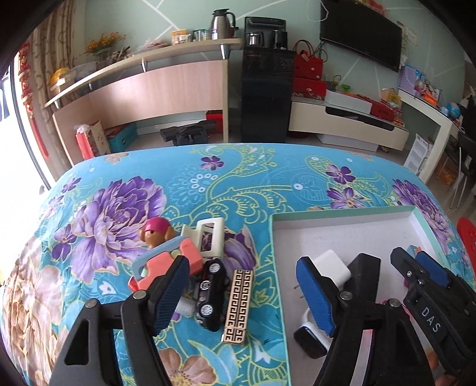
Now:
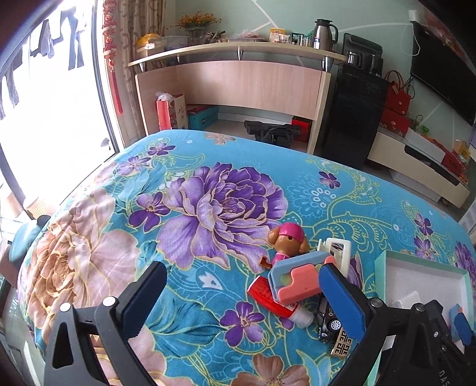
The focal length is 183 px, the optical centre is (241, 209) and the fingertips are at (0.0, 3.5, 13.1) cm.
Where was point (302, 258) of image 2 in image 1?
[157, 248]
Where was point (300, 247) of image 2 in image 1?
[164, 238]
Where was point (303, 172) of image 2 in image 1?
[185, 164]
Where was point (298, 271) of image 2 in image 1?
[153, 261]
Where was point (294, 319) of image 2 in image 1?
[177, 309]
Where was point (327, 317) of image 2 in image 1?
[199, 302]
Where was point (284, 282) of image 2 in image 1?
[143, 274]
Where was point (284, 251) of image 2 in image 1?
[152, 246]
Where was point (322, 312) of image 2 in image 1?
[197, 298]
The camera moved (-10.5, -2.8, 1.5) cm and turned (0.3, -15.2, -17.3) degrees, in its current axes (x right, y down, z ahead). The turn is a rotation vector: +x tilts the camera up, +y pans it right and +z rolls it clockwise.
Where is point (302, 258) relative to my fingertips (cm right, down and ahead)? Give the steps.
Match in image 1: (157, 248)
Lens distortion: too large to triangulate
Depth by eye ≈ 16.5 cm
Right of the camera ≈ 5.9 cm
Down from the camera ≈ 4.8 cm
From the fingertips = (right, down, depth) - fingertips = (5.9, 4.8, 16.5) - (0.0, 3.5, 13.1) = (5.9, 1.3, 3.4) cm
Between the fingers? no
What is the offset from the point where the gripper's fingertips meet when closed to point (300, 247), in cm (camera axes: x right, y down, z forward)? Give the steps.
Match in image 1: (164, 238)
Lens distortion: too large to triangulate
Depth by eye ≈ 19.3 cm
Right of the camera ≈ 6.5 cm
Down from the camera ≈ 4.2 cm
From the fingertips = (right, down, depth) - fingertips = (6.5, 4.2, 19.3) - (0.0, 3.5, 13.1) = (6.5, 0.7, 6.2) cm
Between the fingers? no
